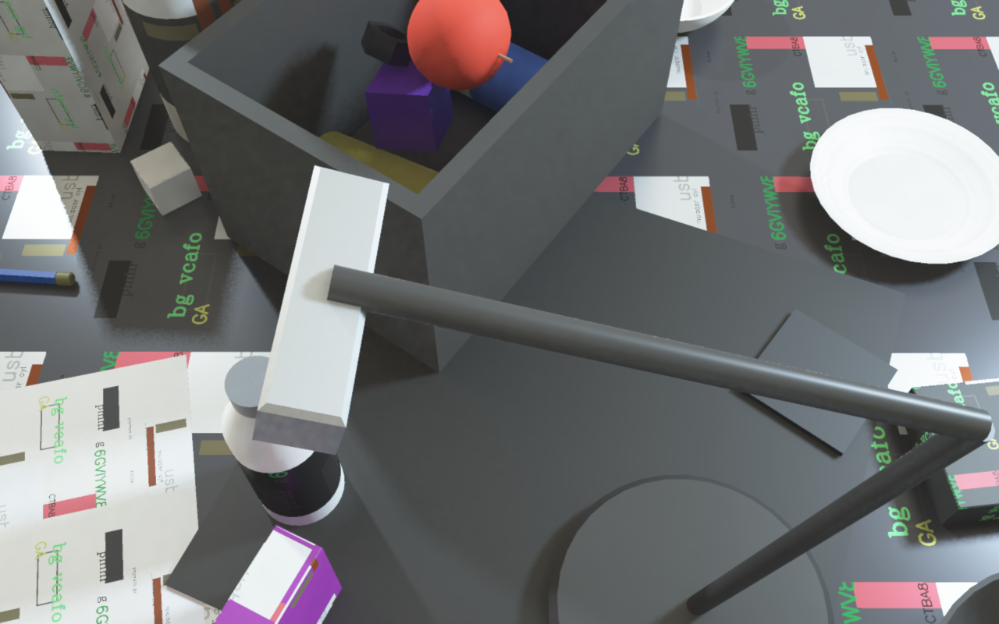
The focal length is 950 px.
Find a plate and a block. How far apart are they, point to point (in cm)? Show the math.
Plate: pixel (909, 185), depth ≈ 73.5 cm
Block: pixel (407, 110), depth ≈ 64.3 cm
Offset across the image ≈ 38.1 cm
Depth offset = 73.5 - 64.3 = 9.2 cm
Straight-line distance = √(offset across the image² + depth offset²) = √(38.1² + 9.2²) = 39.2 cm
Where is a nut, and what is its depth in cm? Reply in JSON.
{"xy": [386, 44], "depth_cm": 64.3}
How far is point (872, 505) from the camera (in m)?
0.389
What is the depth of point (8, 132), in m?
0.772
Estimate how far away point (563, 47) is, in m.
0.576
